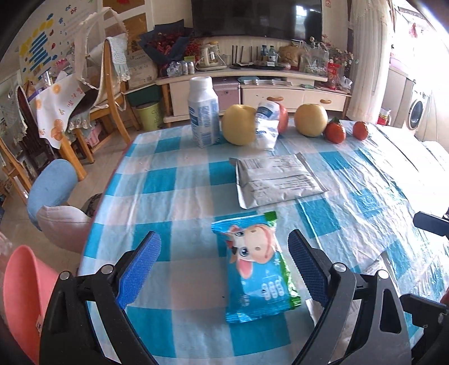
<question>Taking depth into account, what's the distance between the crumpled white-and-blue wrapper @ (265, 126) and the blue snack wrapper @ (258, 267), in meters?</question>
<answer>Best guess: 0.237 m.</answer>
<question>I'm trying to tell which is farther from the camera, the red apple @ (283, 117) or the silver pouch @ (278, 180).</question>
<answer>My answer is the red apple.</answer>
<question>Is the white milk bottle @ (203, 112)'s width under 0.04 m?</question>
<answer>no</answer>
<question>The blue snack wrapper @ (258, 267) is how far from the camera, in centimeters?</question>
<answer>I'd say 14.5 cm.</answer>
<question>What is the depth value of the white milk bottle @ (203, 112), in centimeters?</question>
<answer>28.0 cm.</answer>
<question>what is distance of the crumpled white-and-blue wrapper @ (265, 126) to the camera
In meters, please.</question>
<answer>Its depth is about 0.293 m.</answer>
